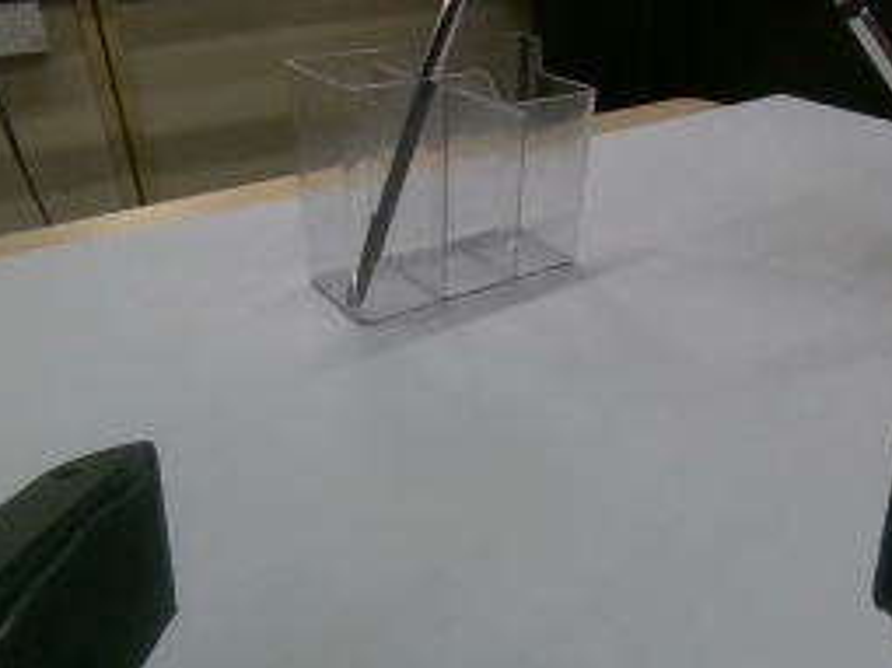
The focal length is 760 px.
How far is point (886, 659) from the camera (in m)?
0.198
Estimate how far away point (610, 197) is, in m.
0.470
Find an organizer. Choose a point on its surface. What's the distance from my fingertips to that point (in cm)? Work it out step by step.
Where the fingertips would meet: at (513, 469), depth: about 11.4 cm
Organizer: at (487, 225), depth: about 34.4 cm
Ahead = object depth - fingertip depth = 34.4 - 11.4 = 23.0 cm
Right of the fingertips: about 0.8 cm
Down from the fingertips: about -9.5 cm
Straight-line distance = sqrt(ahead^2 + right^2 + down^2) = sqrt(23.0^2 + 0.8^2 + (-9.5)^2) = 24.9 cm
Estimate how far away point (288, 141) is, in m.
1.590
